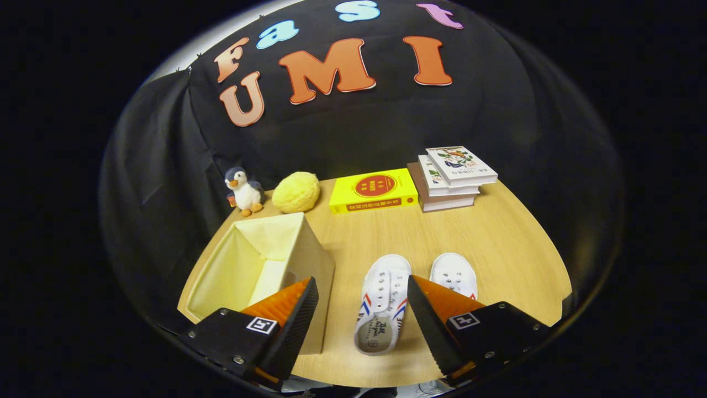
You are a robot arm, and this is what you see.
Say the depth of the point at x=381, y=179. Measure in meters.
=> Approximately 0.593 meters.
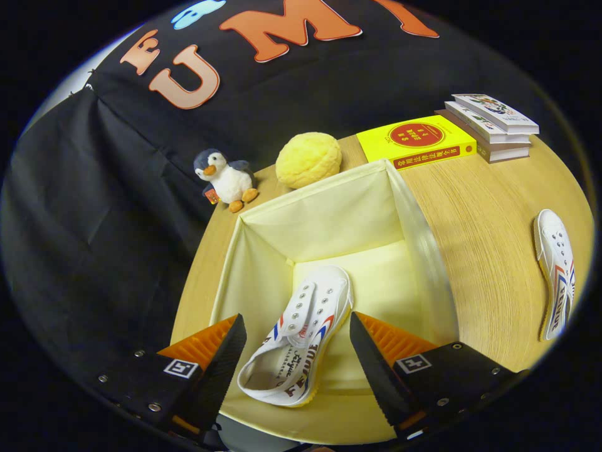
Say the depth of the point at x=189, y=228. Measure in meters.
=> Approximately 0.945 meters.
